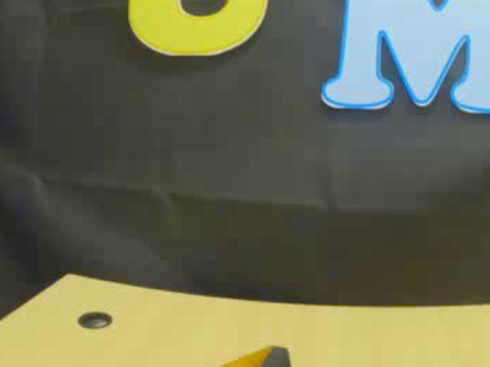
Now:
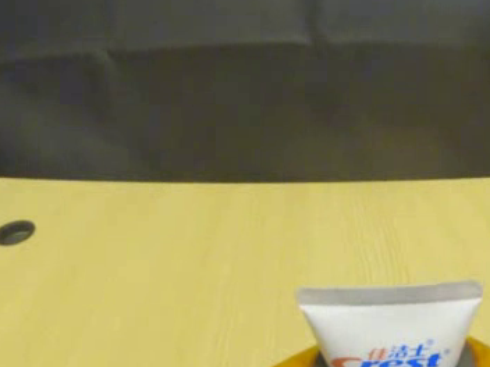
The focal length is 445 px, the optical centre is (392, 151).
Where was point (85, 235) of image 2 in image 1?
[153, 329]
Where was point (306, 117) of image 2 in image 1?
[320, 257]
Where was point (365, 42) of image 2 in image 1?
[365, 205]
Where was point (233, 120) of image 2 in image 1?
[265, 255]
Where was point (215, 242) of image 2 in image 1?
[249, 344]
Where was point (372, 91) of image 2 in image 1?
[369, 240]
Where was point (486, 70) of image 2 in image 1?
[457, 225]
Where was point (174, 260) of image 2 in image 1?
[220, 354]
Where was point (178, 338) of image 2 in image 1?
out of view
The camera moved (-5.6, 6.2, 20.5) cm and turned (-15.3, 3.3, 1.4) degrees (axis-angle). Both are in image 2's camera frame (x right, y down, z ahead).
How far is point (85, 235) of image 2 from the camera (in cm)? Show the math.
Match in image 1: (153, 329)
Lens distortion: too large to triangulate
Depth ≈ 41.7 cm
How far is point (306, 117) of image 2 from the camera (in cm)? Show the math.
Match in image 1: (320, 257)
Lens distortion: too large to triangulate
Depth ≈ 57.9 cm
